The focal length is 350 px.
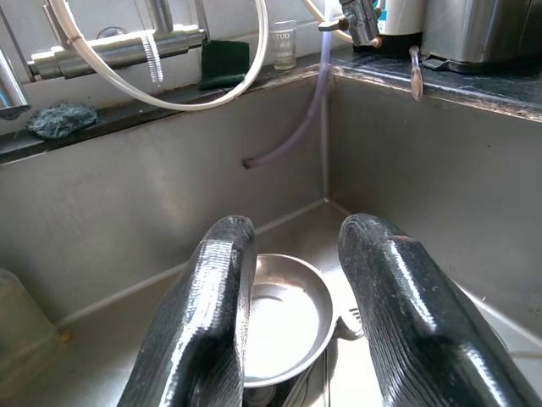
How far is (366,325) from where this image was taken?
8.4 centimetres

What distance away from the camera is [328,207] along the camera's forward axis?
581 millimetres

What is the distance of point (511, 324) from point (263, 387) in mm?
282

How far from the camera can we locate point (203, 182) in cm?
46.0

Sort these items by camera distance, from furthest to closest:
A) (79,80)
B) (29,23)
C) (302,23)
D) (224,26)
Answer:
(302,23), (224,26), (79,80), (29,23)

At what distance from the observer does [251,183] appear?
1.652 feet

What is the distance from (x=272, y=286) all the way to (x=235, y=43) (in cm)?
32.8

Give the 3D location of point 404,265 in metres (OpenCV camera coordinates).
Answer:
(0.025, 0.012, 0.067)

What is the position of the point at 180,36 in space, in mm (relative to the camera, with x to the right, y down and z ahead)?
(-106, -189, 379)

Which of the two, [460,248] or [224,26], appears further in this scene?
[224,26]

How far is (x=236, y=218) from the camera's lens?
0.090 metres

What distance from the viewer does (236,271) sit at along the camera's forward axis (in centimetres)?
6.7

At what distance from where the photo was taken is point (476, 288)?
398 millimetres

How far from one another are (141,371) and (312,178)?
0.523 meters

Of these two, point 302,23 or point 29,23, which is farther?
point 302,23

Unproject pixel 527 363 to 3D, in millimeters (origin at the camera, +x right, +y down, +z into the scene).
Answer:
(256, 161, 345)

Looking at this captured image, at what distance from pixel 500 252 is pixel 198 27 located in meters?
0.414

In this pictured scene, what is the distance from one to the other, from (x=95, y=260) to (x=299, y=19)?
1.434ft

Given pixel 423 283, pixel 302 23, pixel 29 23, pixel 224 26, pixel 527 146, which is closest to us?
pixel 423 283

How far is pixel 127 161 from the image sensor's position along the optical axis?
394 millimetres

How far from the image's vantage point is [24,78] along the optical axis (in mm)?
337

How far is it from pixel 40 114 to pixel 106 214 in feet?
0.416

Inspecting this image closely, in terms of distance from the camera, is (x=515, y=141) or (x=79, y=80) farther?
(x=79, y=80)
